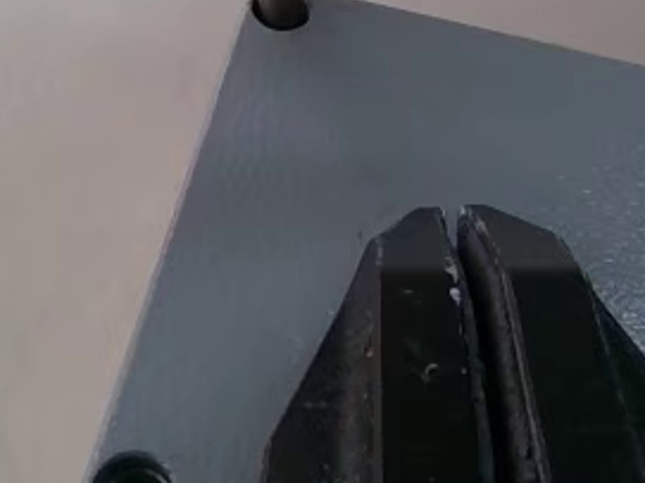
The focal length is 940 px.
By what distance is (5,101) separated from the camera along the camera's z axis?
0.564ft

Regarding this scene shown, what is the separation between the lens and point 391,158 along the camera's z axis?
107mm

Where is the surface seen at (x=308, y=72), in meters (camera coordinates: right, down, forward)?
(-0.002, -0.021, 0.113)

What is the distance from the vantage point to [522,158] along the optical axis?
109 mm

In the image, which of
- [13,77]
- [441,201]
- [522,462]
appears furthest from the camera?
[13,77]

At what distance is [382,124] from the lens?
0.359ft

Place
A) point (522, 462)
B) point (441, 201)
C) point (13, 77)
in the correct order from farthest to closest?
point (13, 77), point (441, 201), point (522, 462)

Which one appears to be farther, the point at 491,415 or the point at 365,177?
the point at 365,177

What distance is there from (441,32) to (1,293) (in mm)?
85

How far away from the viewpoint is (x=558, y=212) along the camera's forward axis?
0.348ft

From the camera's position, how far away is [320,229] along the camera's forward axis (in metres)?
0.102

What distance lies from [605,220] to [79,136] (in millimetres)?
101

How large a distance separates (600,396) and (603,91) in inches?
2.28

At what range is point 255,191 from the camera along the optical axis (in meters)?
0.104

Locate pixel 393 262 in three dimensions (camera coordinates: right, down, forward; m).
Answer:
(0.007, 0.002, 0.087)

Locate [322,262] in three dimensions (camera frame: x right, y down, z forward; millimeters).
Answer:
(0, 2, 100)

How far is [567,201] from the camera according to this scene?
0.352 feet

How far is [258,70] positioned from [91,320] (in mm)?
61

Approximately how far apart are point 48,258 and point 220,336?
2.78 inches

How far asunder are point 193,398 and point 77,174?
0.082 m

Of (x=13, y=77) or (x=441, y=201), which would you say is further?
(x=13, y=77)

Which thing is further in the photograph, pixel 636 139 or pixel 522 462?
pixel 636 139

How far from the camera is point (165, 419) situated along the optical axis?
0.306 feet
